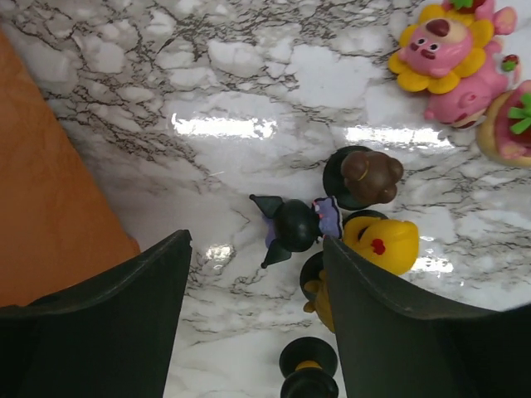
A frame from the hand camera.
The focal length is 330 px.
<question>What's the forward offset of the brown-haired figurine at (362, 176) from the fingertips along the tool axis in cm? Digits only.</question>
<answer>4.8</answer>
<question>how much do we shift the wrist sideways to center the fingers on the pink pig toy at (460, 108)
Measure in cm.</question>
<answer>right: 12.4</answer>
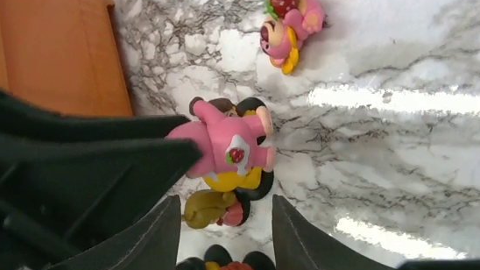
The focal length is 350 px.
<question>What's the forward offset of the pink toy at (224, 138) from the fingertips along the tool axis in cm? Digits only.</question>
<answer>4.8</answer>
<question>how much do we shift the wrist sideways to center the fingers on the pink toy at (224, 138)
Measure in cm.</question>
<answer>left: 0.2</answer>
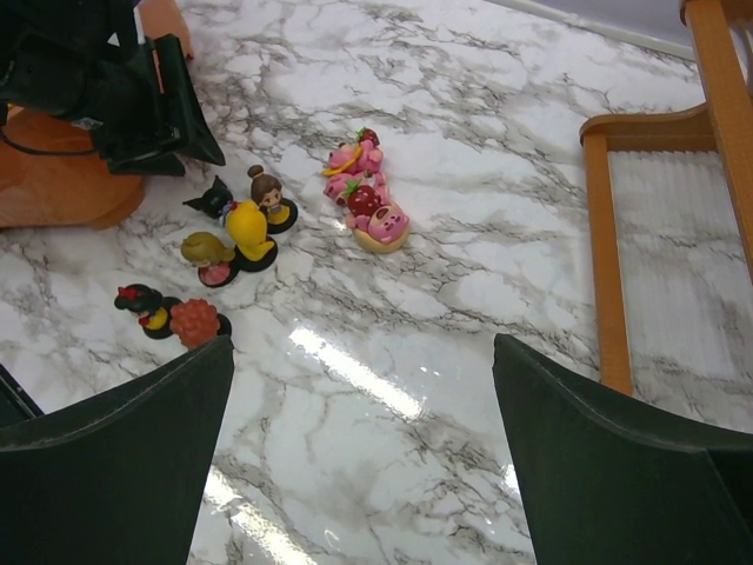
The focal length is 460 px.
<question>What's the forward offset of the brown-haired toy at (280, 211) from the fingertips along the tool axis in cm? Digits only.</question>
<answer>28.6</answer>
<question>how much do we shift the wrist sideways to center the fingers on the brown-haired toy at (280, 211)
Measure in cm.</question>
<answer>left: 9.4</answer>
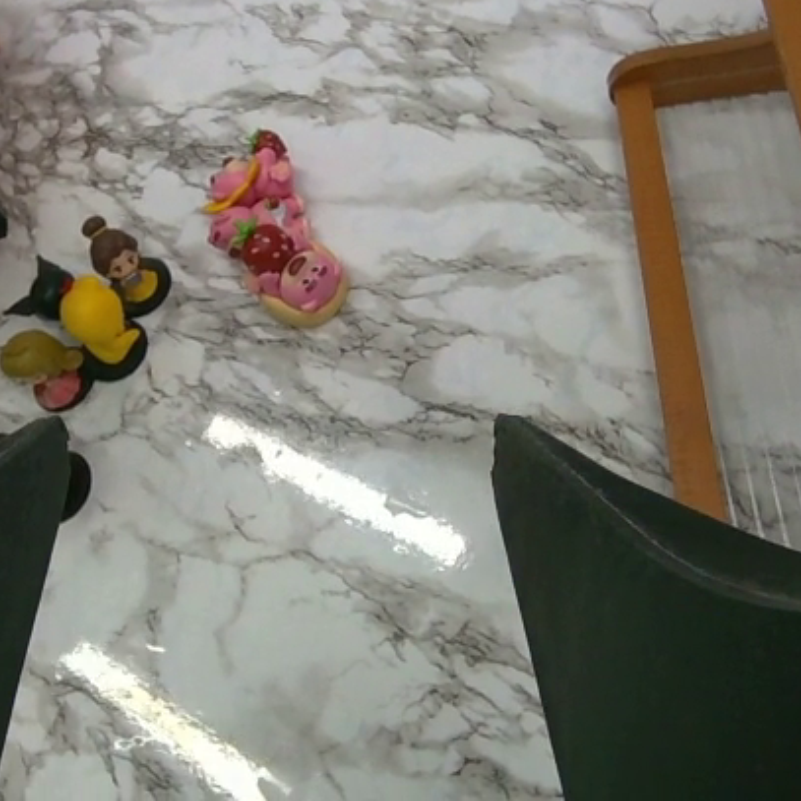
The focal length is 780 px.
<question>What's the forward offset of the brown-haired toy at (138, 278) from the fingertips along the tool axis in cm? Digits only.</question>
<answer>26.9</answer>
<question>how much do we shift the wrist sideways to center the fingers on the brown-haired toy at (138, 278)
Measure in cm.</question>
<answer>left: 10.2</answer>
